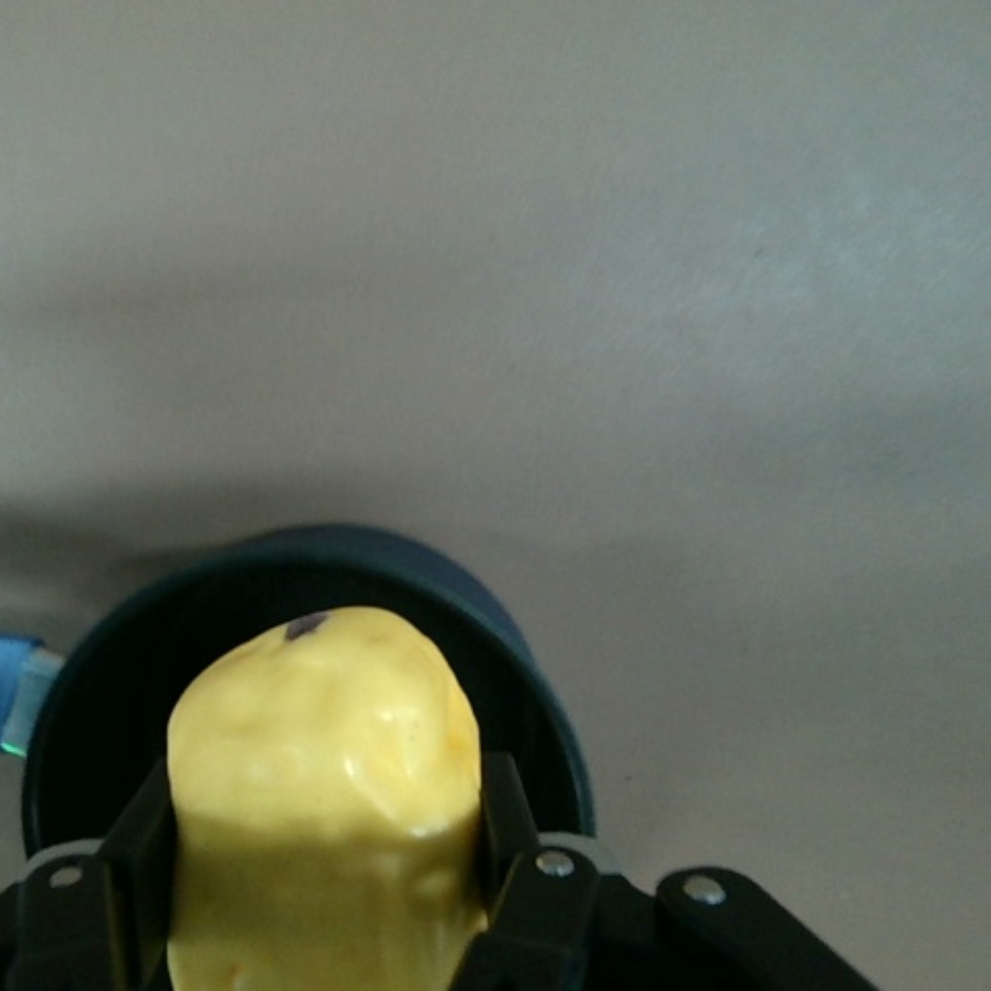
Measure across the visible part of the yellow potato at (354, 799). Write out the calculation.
Real span ≈ 5.2 cm
Edges: (172, 801), (480, 798)
Apparent span = √((480 - 172)² + (801 - 798)²) = 308 px
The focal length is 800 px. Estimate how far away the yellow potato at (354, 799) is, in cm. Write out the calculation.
Distance = focal length · real span / apparent span = 800 · 5.2 / 308 = 13.5 cm
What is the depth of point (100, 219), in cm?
29.4
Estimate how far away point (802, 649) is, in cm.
29.5
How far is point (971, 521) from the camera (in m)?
0.284
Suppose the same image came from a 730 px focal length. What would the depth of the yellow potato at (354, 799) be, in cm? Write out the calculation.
Distance = focal length · real span / apparent span = 730 · 5.2 / 308 = 12.3 cm
